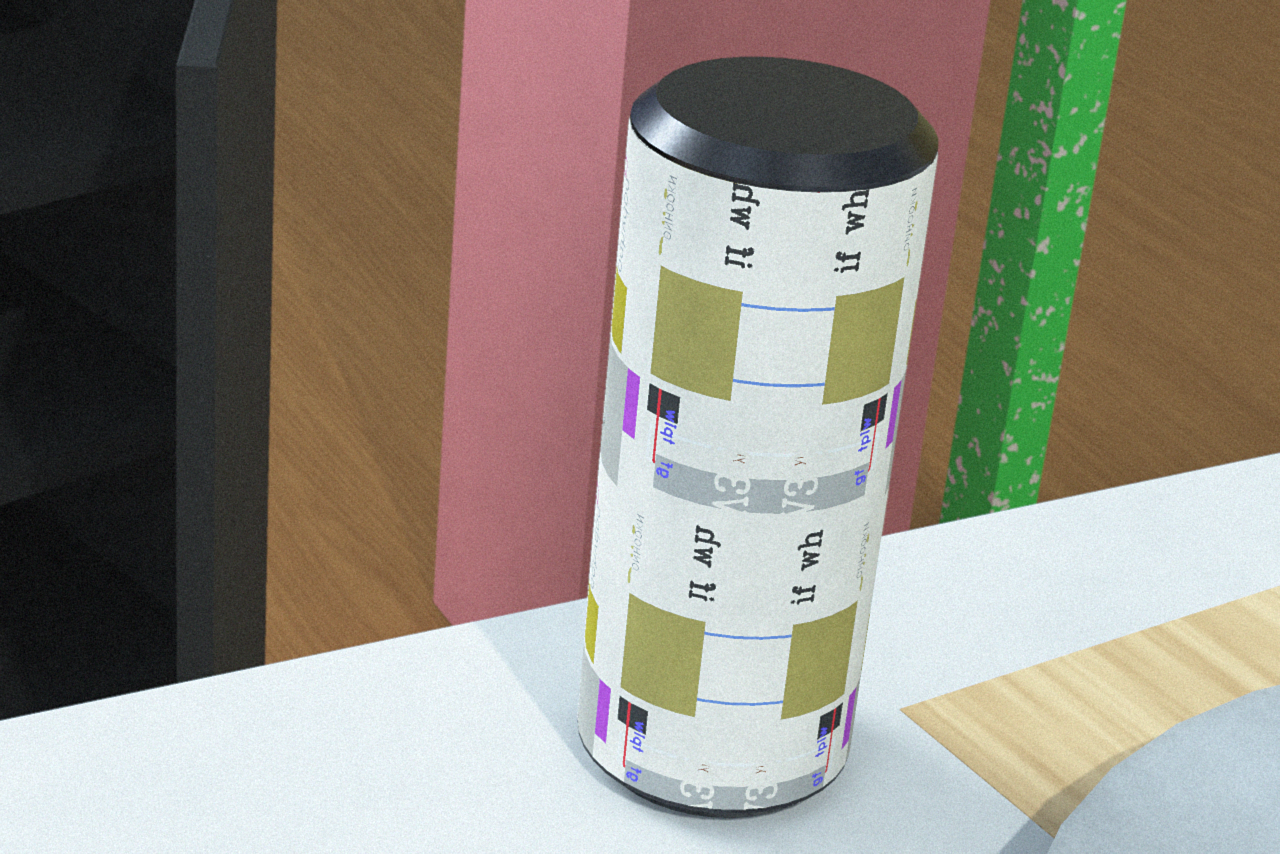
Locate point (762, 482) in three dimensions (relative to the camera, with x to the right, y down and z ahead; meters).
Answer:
(0.021, 0.010, 0.448)

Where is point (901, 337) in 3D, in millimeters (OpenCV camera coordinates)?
(45, -15, 450)

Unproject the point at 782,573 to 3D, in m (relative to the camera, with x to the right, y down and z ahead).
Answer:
(0.025, 0.026, 0.458)

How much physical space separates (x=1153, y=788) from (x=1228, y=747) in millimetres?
23

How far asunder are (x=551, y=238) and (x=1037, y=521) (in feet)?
3.749

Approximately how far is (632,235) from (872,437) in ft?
0.181

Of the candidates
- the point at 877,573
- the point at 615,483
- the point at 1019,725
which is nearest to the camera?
the point at 615,483

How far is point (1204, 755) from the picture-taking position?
0.486 m

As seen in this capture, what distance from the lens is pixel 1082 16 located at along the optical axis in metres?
1.767

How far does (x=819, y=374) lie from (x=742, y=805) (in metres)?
0.090

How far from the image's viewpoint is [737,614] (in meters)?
0.461

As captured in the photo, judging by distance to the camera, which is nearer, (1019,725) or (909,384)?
(1019,725)

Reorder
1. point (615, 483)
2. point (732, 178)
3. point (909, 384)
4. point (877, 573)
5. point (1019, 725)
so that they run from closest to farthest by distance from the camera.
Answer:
point (732, 178) < point (615, 483) < point (1019, 725) < point (877, 573) < point (909, 384)

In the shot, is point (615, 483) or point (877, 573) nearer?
point (615, 483)

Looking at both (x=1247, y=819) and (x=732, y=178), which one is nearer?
(x=732, y=178)

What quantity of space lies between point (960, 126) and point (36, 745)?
1.318m

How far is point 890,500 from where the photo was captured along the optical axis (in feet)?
6.132

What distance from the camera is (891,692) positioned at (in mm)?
529

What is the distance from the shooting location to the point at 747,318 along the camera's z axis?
1.423ft

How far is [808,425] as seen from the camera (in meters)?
0.444

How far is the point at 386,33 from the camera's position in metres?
3.126

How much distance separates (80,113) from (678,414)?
84.2 centimetres

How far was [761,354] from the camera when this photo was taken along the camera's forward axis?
43.7cm
